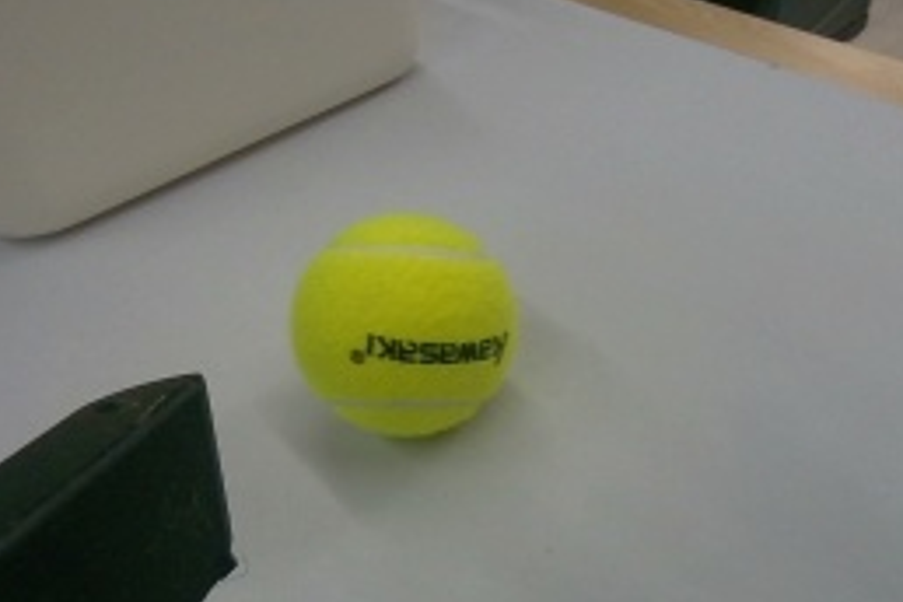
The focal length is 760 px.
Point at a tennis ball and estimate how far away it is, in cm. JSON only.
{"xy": [407, 320], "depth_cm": 20.0}
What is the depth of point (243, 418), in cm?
25.1
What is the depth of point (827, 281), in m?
0.286
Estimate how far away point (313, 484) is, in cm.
23.1
